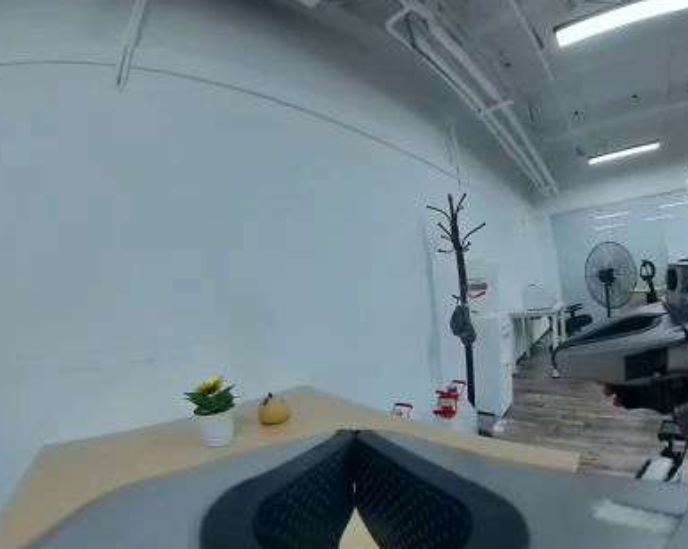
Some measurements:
Prompt: The surface at column 376, row 388 is how far from the camera?
Response: Approximately 4.6 ft.

Prompt: Measure the straight-line distance from the surface at column 329, row 183 to the surface at column 372, row 79.
Response: Around 3.8 ft, point to point.

Prompt: Ranking the surface at column 354, row 542 and the surface at column 329, row 183 by distance from the camera, which comes out farther?
Response: The surface at column 329, row 183 is farther.

Prompt: From this vantage point, how far off is the surface at column 568, row 318?
Response: About 10.9 ft from the camera.

Prompt: I want to know how far the surface at column 372, row 79 is from the camera.
Response: I'd estimate 6.1 ft.

Prompt: Would the surface at column 208, row 247 be farther from the viewpoint than the surface at column 306, row 52? Answer yes or no.
Response: No

